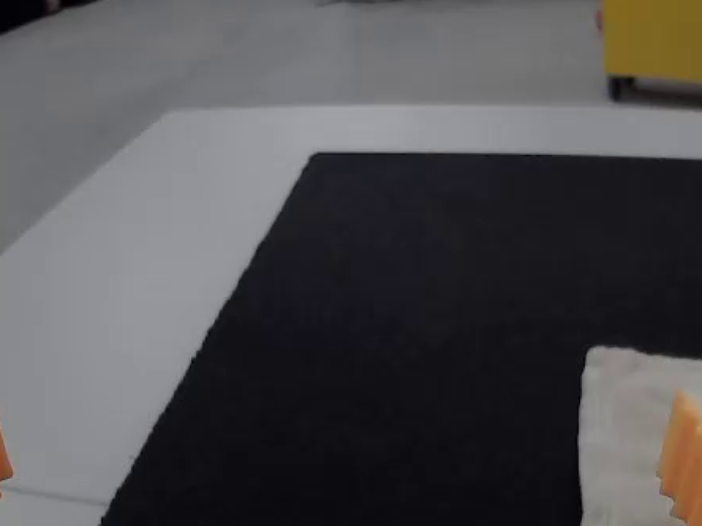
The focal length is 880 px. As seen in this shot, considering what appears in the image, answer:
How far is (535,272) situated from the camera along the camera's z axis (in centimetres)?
63.5

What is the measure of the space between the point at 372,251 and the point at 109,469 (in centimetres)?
30.4

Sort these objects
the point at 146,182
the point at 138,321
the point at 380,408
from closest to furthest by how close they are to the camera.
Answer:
the point at 380,408 < the point at 138,321 < the point at 146,182

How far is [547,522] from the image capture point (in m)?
0.39

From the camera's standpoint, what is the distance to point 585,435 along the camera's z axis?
1.479ft

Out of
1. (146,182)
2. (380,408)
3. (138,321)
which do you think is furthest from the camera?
(146,182)

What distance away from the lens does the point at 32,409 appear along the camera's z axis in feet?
1.65

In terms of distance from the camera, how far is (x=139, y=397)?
20.29 inches

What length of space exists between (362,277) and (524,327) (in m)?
0.14

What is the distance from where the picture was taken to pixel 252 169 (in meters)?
0.89

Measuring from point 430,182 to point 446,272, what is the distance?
0.20 metres

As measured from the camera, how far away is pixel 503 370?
0.52 m

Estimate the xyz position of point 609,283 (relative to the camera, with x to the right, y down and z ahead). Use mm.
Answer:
(189, 15, 614)

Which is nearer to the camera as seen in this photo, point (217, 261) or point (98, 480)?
point (98, 480)

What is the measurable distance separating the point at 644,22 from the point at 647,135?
3078mm

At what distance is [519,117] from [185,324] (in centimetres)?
56.9

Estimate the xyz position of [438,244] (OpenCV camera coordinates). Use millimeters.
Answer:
(69, -15, 690)

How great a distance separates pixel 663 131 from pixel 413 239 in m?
0.42

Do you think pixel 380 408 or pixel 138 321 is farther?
pixel 138 321

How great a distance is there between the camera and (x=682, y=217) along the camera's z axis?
71.6 cm

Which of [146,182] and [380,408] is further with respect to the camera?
[146,182]

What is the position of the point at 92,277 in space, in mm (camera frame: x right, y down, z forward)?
(-206, 11, 673)

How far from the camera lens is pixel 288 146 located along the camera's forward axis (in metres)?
0.95
